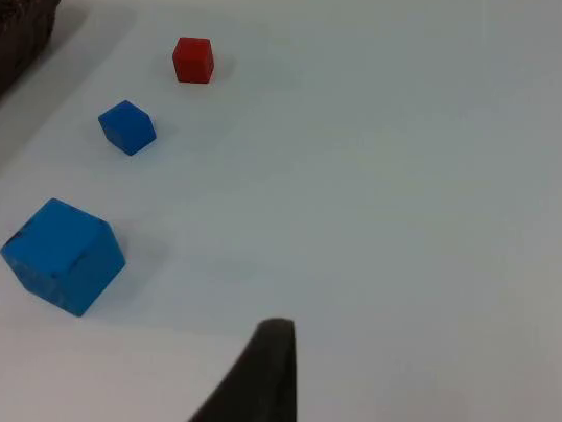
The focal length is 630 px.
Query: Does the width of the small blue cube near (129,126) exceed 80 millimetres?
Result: No.
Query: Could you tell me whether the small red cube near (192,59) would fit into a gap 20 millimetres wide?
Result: No.
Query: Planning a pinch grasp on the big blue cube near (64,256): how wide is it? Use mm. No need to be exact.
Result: 68 millimetres.
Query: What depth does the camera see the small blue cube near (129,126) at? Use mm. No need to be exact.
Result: 518 millimetres.
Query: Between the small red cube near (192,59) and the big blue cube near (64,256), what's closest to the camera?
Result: The big blue cube.
